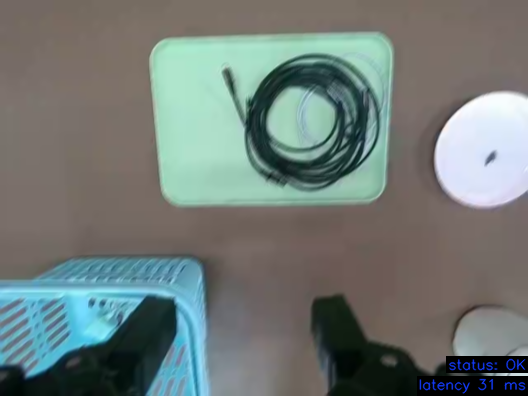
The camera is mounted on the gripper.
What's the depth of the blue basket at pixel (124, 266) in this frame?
52 cm or so.

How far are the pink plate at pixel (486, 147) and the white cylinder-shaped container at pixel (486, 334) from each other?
31 cm or so.

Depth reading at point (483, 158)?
Maybe 53 cm.

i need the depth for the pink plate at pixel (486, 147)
Estimated at 52 cm.

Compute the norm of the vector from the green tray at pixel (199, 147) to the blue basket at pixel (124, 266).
I get 23 cm.

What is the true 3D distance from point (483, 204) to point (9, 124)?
They're about 81 cm apart.

